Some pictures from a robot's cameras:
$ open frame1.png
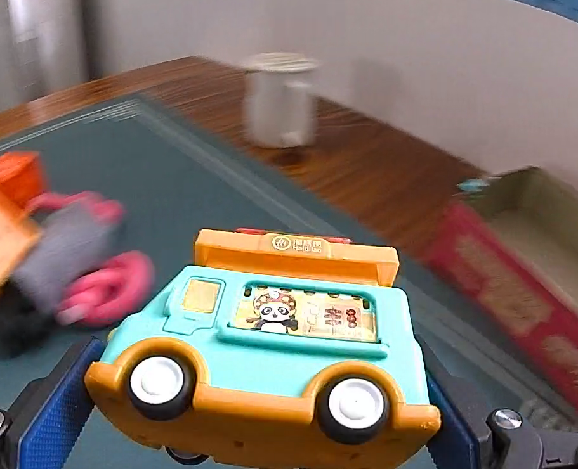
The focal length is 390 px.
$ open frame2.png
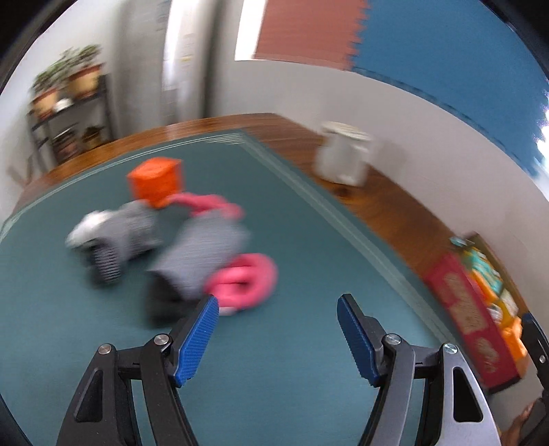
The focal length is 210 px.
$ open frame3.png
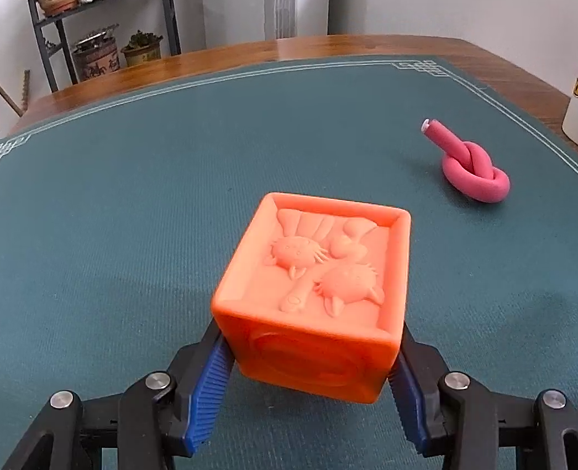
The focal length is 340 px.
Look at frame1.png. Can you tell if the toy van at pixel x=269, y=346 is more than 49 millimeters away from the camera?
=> yes
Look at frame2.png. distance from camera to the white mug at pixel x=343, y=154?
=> Depth: 338 millimeters.
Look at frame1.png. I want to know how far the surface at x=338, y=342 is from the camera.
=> Roughly 82 millimeters.
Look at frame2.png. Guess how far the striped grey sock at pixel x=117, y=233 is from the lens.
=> That's 170 millimeters.
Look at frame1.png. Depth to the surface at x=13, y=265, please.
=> Approximately 212 millimeters.
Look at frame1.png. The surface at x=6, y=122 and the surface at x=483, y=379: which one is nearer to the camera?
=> The surface at x=483, y=379 is nearer the lens.
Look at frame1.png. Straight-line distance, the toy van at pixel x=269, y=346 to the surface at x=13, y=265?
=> Roughly 221 millimeters in a straight line.
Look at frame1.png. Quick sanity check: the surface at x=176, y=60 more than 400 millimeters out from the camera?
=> yes
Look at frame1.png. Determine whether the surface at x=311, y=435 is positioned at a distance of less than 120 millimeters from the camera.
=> yes
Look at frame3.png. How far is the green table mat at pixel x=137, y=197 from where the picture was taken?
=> Roughly 248 millimeters from the viewpoint.
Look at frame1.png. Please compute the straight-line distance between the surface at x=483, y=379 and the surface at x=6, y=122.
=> Straight line: 773 millimeters.
